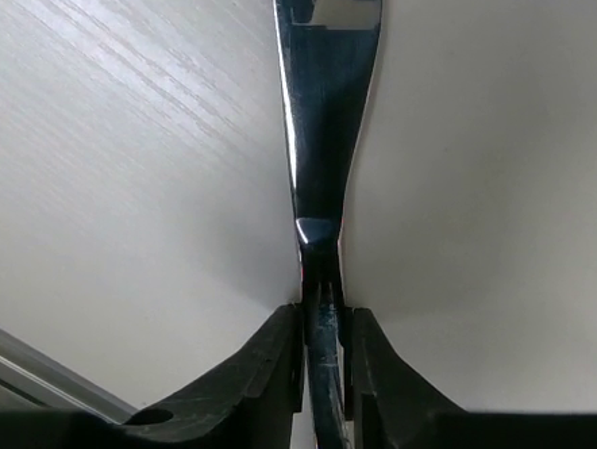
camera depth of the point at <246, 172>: 130 mm
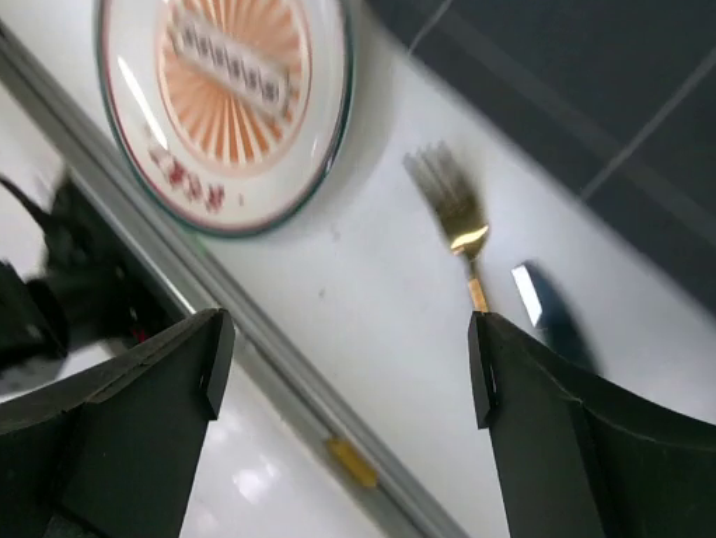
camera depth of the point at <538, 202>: 243 mm
